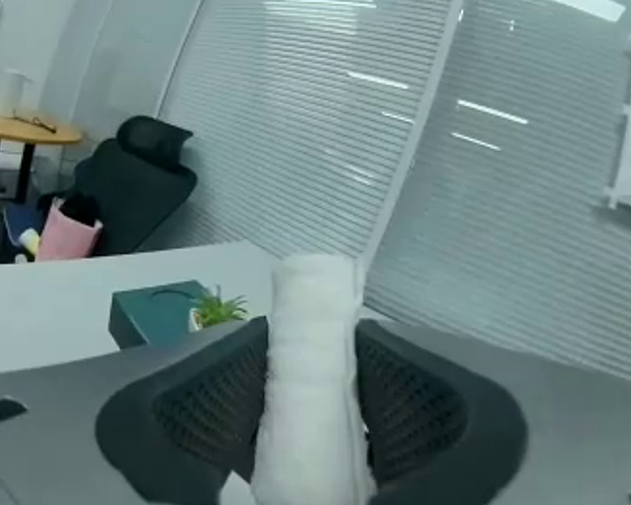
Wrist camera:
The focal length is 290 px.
Q: i need the depth for the spot at pixel (120, 0)
Report lengths in cm.
A: ~127.8 cm
Q: How far back from the lens is the spot at pixel (527, 170) (cm)?
A: ~64.7 cm
Q: Between the spot at pixel (469, 307) and the spot at pixel (76, 265), how far is it (cm)?
A: ~92.9 cm
Q: Guess how far the spot at pixel (309, 164) is from the lens. Report lengths in cm.
A: ~88.4 cm
Q: What's the range from the camera to the spot at pixel (469, 307) (cm)?
A: ~76.5 cm
